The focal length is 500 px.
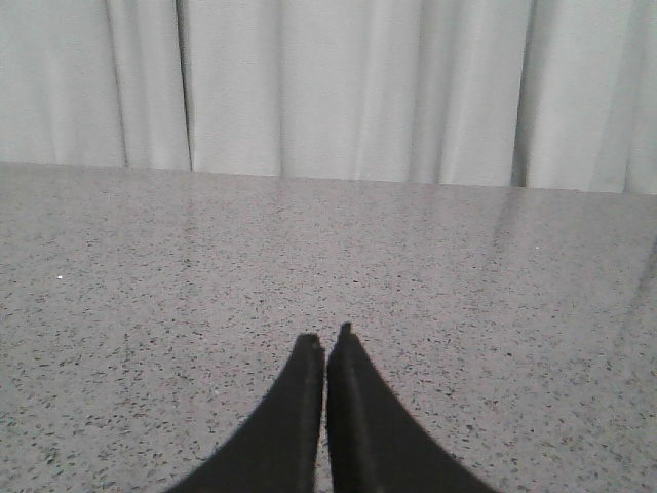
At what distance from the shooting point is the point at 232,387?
0.819ft

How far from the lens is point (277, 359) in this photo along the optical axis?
273mm

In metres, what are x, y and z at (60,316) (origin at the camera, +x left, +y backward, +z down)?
(0.156, -0.296, 0.052)

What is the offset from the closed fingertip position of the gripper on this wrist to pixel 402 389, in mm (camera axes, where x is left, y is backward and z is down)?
(-38, -142, 50)

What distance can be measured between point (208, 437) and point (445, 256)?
261 millimetres

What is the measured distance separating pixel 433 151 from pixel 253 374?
44.2 cm

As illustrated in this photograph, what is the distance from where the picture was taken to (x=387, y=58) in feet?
1.824

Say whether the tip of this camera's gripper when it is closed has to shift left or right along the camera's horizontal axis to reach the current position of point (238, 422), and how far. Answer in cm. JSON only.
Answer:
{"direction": "left", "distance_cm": 4.0}

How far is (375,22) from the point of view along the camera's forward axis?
1.770 ft

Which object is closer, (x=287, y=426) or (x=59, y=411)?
(x=287, y=426)

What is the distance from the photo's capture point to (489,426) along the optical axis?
9.40 inches

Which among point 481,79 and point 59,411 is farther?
point 481,79

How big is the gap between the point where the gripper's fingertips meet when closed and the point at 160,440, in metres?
0.135

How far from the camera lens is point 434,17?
0.578 metres

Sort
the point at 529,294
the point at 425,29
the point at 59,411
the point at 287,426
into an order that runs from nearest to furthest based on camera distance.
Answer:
the point at 287,426
the point at 59,411
the point at 529,294
the point at 425,29

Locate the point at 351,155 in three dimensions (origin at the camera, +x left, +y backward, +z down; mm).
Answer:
(-27, -608, -85)

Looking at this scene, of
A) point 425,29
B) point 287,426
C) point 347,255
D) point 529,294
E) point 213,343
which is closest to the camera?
point 287,426

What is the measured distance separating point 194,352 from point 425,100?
444 mm

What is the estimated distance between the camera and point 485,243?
1.495 feet

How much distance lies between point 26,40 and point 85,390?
1.432 feet

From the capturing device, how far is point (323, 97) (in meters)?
0.594

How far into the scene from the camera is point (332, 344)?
0.106 m

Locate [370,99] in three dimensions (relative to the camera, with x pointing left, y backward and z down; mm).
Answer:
(-46, -572, -144)

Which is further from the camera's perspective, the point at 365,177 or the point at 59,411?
the point at 365,177

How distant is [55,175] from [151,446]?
417 millimetres

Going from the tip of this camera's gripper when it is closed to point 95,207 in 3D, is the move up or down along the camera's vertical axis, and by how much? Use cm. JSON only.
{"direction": "up", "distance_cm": 5.0}

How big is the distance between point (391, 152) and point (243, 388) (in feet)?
1.354
